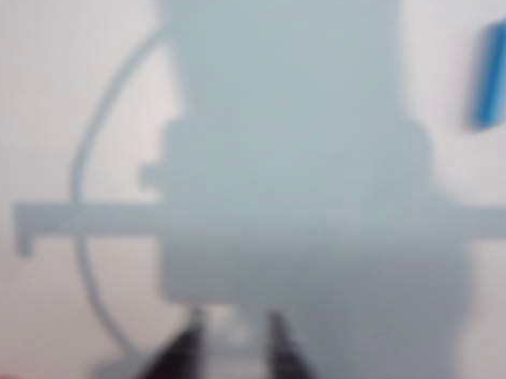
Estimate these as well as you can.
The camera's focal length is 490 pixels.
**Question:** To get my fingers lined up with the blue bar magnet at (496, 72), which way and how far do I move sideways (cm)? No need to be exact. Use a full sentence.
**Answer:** The lateral offset of the blue bar magnet at (496, 72) from the gripper fingertips is 7 cm to the right.

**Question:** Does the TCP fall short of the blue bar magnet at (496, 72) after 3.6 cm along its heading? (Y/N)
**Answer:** Y

